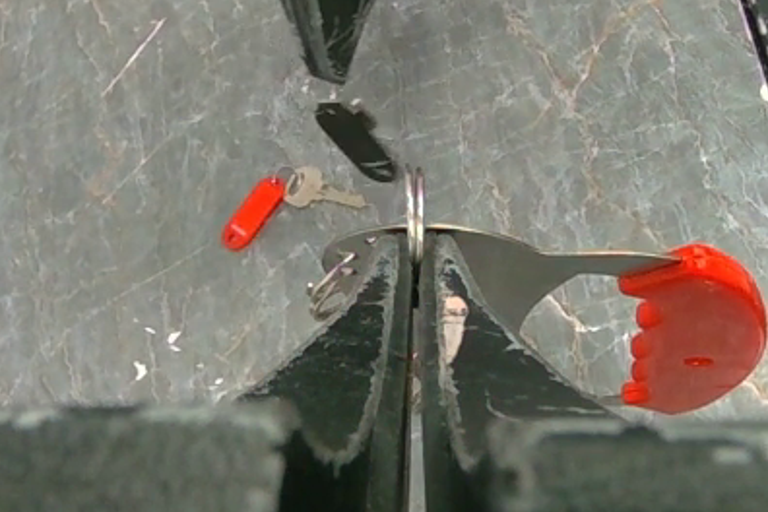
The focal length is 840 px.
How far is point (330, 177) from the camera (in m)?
0.474
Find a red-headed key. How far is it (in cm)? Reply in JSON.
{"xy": [703, 320], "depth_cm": 16.3}
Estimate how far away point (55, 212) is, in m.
0.537
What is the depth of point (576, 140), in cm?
43.2
